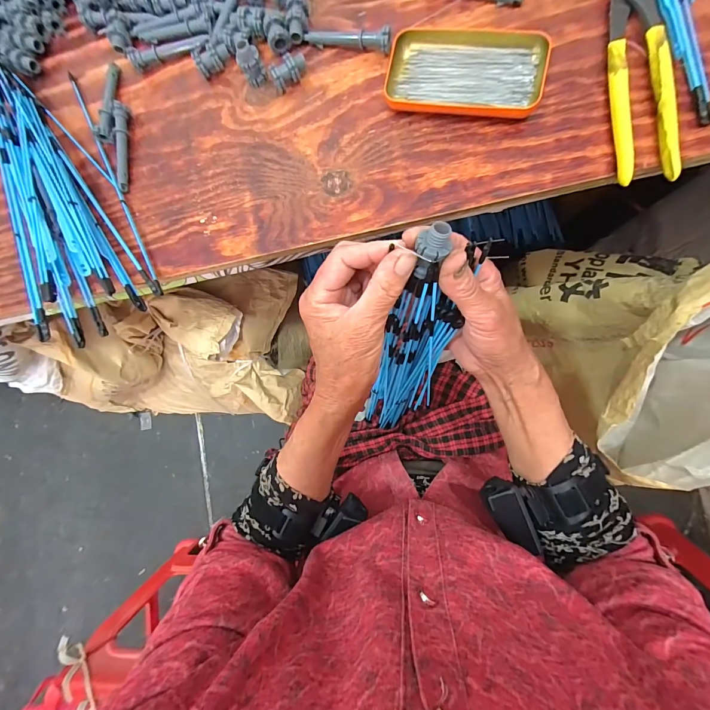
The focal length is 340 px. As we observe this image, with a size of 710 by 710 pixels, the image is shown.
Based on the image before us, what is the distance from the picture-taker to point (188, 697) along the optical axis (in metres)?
0.18

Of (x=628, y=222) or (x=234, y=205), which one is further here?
(x=628, y=222)

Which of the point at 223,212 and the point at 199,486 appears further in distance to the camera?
the point at 199,486

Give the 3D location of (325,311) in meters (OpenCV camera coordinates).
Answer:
(-0.022, -0.032, 0.248)

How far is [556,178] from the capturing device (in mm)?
318

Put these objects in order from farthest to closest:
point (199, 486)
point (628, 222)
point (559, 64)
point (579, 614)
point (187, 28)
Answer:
point (199, 486), point (628, 222), point (187, 28), point (559, 64), point (579, 614)

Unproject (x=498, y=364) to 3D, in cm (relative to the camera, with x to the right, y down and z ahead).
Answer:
(11.9, 0.8, 28.1)

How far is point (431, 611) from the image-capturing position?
0.700ft

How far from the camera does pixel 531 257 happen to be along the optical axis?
0.81 m

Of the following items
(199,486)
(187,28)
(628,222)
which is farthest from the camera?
(199,486)

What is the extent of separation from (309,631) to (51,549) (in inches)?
67.37

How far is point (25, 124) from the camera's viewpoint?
0.38 metres

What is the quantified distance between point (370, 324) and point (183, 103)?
0.38 m

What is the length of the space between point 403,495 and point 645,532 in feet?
0.73

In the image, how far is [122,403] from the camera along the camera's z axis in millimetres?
1096

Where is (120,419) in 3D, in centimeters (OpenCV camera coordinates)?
(-87.7, 24.0, 126.3)

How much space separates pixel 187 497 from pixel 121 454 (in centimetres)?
29.8

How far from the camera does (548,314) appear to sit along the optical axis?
2.124 feet

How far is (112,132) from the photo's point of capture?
0.39 meters

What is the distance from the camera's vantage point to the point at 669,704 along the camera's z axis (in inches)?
6.89

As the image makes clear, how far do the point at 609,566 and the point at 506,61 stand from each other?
46.3 centimetres

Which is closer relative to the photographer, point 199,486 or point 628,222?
point 628,222

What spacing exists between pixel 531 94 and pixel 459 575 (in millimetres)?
422
